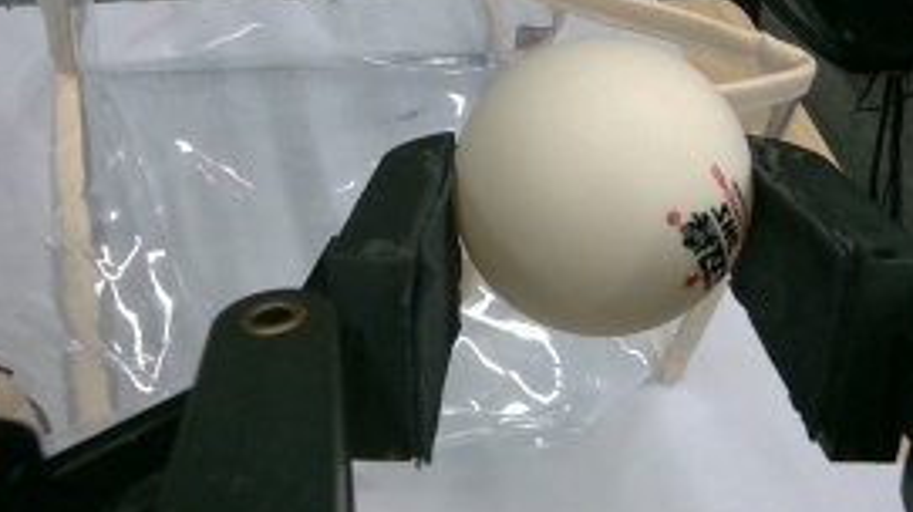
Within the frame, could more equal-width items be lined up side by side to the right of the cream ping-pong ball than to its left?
No.

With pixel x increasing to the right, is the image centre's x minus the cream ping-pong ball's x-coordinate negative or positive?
Negative.

